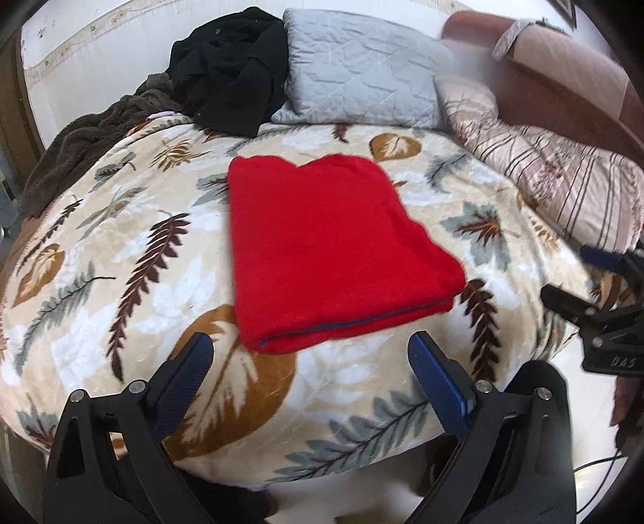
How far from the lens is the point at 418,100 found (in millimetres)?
496

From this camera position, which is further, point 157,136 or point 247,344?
point 157,136

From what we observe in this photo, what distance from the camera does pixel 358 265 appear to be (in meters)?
0.184

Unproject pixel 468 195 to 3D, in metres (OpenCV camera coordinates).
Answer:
(0.268, -0.116, 0.347)

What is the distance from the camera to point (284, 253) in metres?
0.187

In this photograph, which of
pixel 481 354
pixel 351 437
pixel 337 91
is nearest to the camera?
pixel 351 437

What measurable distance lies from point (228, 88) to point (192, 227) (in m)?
0.368

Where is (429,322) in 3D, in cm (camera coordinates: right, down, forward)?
(11.0, 5.4, 20.7)

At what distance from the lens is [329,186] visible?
0.817 feet

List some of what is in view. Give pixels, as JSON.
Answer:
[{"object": "dark brown fleece throw", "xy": [77, 145]}]

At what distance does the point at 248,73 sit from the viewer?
15.98 inches

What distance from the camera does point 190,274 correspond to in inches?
9.33

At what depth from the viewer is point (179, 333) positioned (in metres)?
0.194

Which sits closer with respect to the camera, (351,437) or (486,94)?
(351,437)

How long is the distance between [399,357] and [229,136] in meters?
0.533

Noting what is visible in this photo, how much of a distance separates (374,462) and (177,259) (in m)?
0.280

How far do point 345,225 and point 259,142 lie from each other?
348mm

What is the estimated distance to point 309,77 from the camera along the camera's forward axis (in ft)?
1.449
